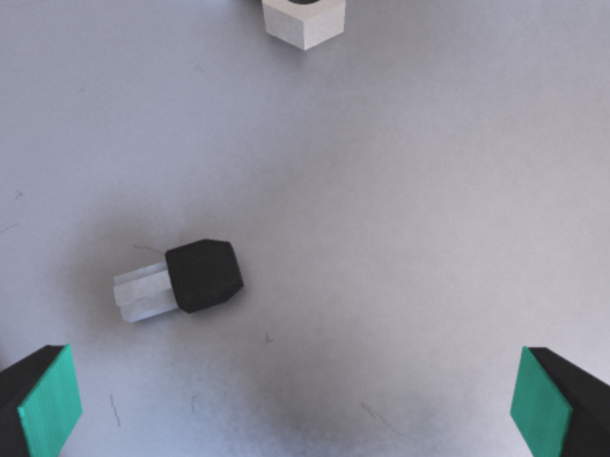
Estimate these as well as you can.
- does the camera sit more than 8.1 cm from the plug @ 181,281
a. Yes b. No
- a
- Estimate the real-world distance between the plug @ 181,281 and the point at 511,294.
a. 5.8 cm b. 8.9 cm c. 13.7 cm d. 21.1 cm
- b
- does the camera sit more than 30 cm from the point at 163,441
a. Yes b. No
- b
